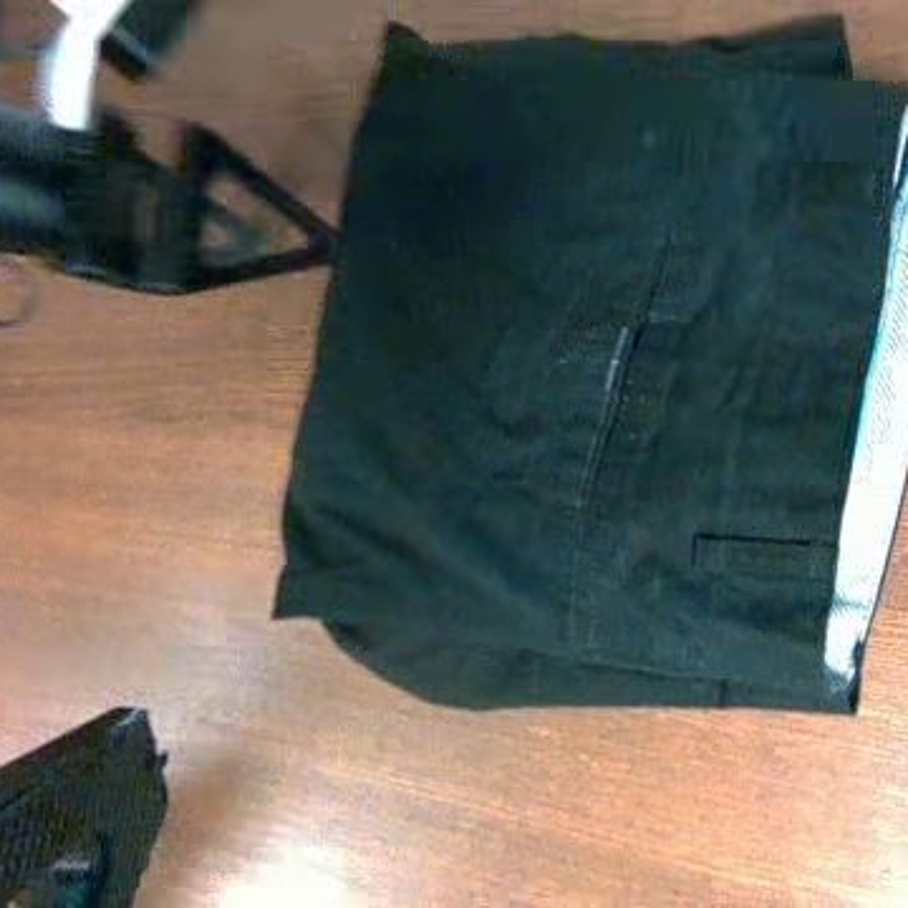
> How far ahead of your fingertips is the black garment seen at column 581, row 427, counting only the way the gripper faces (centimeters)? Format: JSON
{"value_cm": 27.6}
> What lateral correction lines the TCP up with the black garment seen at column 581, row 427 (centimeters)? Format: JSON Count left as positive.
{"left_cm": -1.6}
